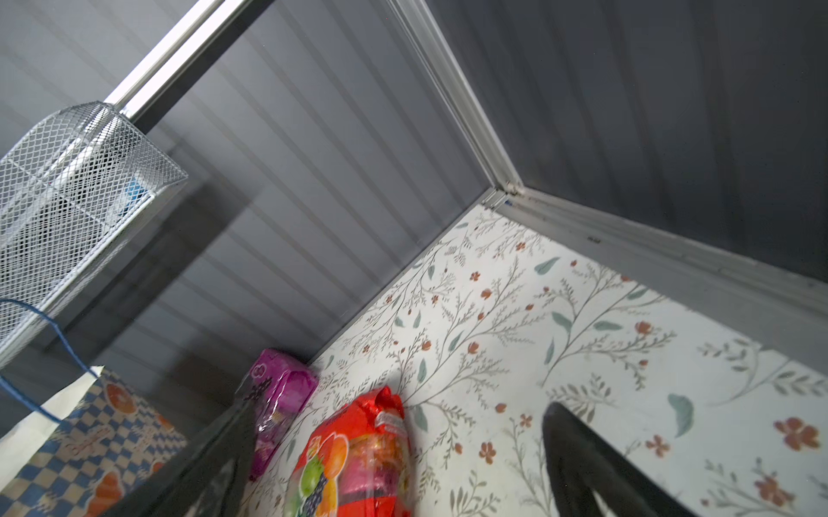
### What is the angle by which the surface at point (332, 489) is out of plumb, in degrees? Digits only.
89

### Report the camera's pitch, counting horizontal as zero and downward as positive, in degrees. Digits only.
30

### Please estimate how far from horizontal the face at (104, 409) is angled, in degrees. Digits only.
77

